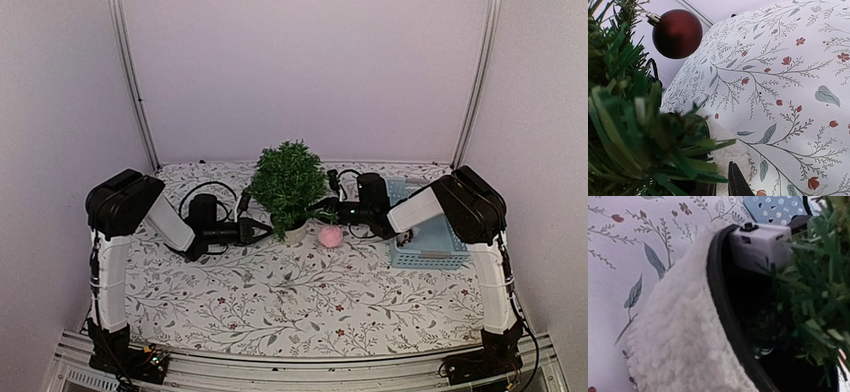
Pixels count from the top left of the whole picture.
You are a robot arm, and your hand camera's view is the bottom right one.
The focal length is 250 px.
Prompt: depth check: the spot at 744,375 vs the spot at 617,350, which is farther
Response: That would be the spot at 617,350.

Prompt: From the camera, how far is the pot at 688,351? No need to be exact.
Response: Around 85 mm.

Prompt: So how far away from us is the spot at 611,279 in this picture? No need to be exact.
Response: I'd say 131 mm.

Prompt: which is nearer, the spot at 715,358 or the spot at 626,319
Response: The nearer one is the spot at 715,358.

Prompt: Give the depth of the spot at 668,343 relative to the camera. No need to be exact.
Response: It's 93 mm away.

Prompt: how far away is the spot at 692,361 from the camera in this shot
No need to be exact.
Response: The spot at 692,361 sits about 84 mm away.

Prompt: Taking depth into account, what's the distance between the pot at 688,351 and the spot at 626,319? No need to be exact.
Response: ~57 mm

